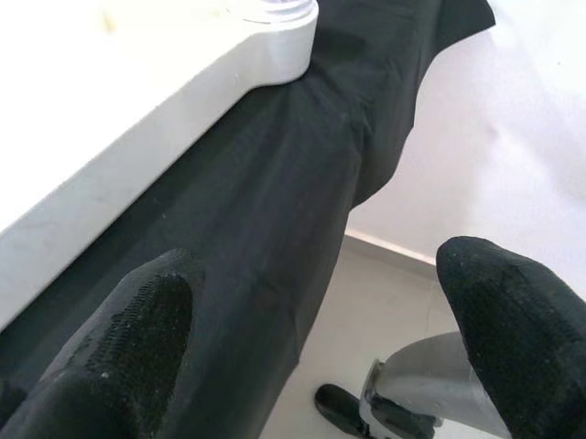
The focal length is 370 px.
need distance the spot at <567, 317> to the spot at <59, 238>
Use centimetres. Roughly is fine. Estimated: 16 centimetres.
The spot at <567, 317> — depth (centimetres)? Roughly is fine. About 6 centimetres from the camera.
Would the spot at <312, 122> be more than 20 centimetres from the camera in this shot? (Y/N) Y
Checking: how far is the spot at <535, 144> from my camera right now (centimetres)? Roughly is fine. The depth is 58 centimetres.
